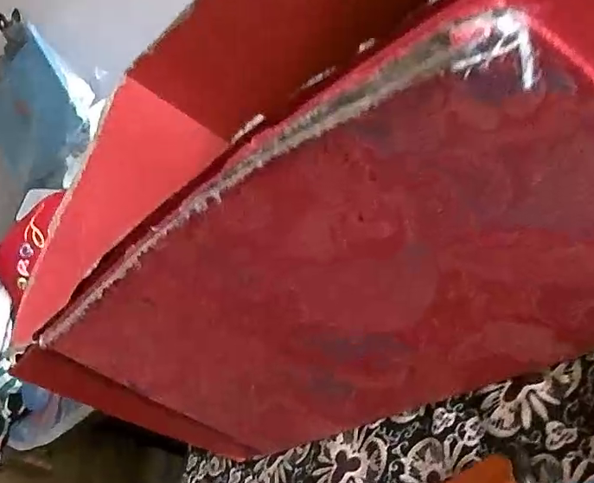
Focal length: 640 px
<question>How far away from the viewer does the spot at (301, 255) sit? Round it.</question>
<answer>6 inches.</answer>
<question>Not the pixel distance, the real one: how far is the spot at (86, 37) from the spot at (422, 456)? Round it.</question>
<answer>31 inches.</answer>
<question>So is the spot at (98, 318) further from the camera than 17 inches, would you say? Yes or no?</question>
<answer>No.</answer>
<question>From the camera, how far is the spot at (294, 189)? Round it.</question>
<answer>6 inches.</answer>
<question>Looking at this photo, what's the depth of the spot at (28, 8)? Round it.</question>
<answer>31 inches.</answer>
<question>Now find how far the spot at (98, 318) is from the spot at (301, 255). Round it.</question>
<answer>3 inches.</answer>
